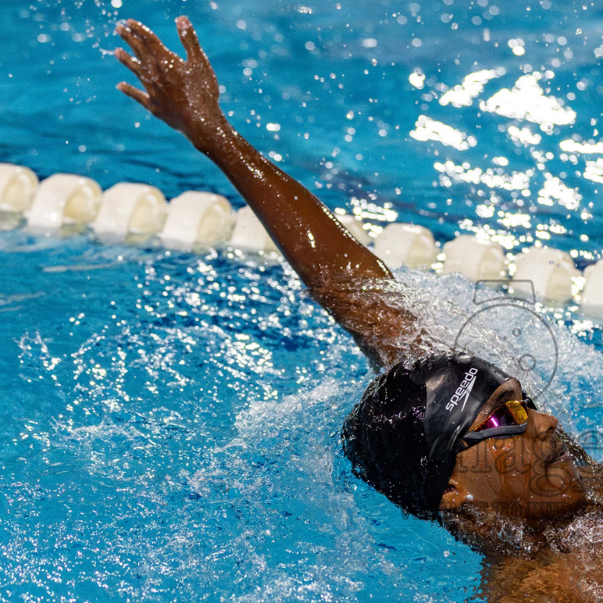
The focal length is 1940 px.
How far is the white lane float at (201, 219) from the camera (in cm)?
911.7
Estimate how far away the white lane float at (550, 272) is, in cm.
874.2
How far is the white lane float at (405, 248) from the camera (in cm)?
890.6
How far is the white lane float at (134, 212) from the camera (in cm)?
924.2
